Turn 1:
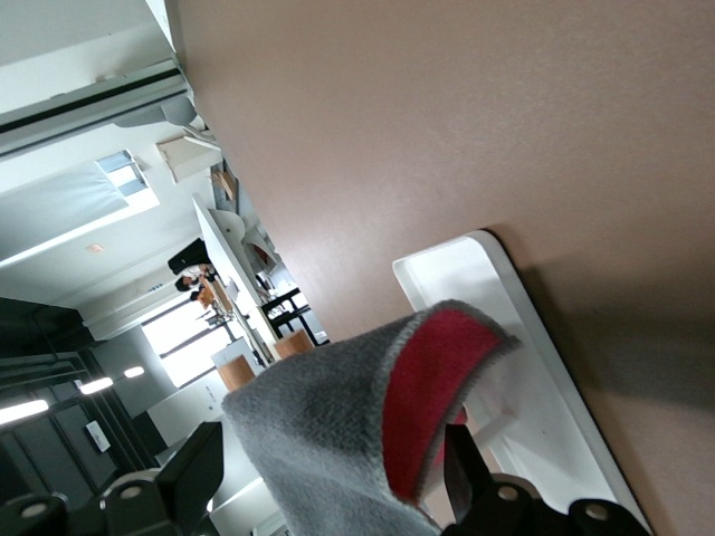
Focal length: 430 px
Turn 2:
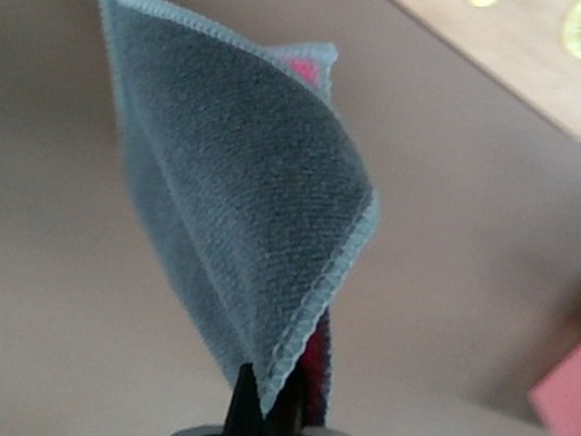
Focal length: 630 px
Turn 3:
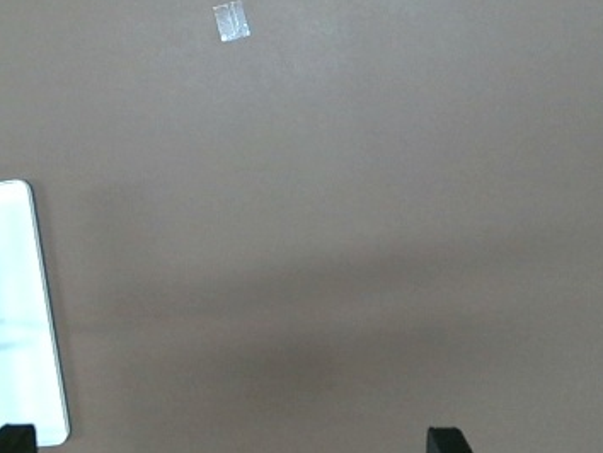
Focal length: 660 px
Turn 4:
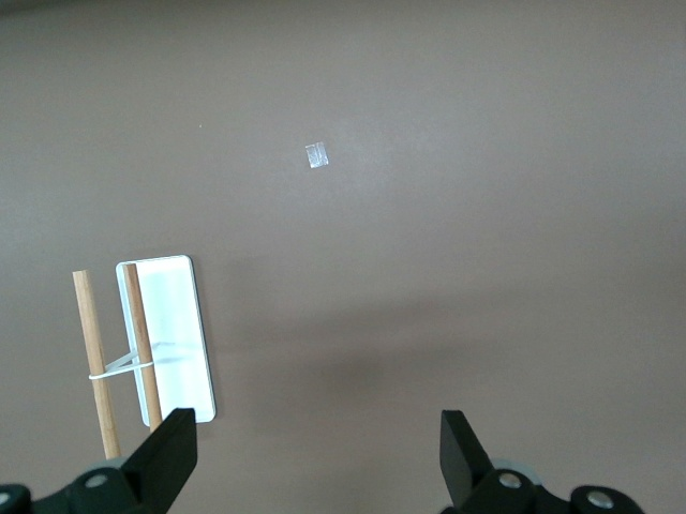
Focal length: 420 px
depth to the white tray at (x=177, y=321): 57 centimetres
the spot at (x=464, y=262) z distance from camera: 55 centimetres
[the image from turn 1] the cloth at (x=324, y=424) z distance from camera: 14 centimetres
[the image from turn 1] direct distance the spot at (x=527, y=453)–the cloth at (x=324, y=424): 17 centimetres
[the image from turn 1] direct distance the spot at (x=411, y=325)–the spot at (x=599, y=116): 8 centimetres
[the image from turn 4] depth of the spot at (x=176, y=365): 58 centimetres
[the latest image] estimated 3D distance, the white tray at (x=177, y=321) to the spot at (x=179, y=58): 35 centimetres
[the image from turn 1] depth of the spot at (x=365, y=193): 28 centimetres
